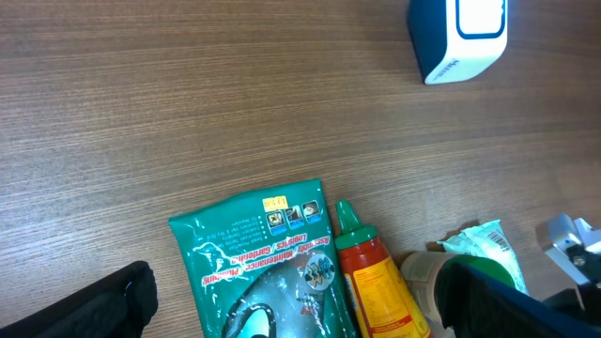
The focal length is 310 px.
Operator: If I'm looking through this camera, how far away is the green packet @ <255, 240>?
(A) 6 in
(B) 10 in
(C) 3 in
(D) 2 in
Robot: (B) 10 in
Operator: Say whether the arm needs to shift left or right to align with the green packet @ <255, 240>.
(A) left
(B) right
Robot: (A) left
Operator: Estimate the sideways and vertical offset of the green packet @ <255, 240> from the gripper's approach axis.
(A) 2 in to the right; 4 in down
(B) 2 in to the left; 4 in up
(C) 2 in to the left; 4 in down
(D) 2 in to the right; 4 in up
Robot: (C) 2 in to the left; 4 in down
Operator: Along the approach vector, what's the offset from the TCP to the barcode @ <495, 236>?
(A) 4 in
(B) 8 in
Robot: (B) 8 in
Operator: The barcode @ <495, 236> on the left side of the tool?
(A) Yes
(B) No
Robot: (B) No
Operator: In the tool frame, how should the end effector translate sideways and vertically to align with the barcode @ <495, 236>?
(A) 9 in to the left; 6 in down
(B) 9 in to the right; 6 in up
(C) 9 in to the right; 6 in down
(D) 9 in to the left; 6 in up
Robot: (C) 9 in to the right; 6 in down
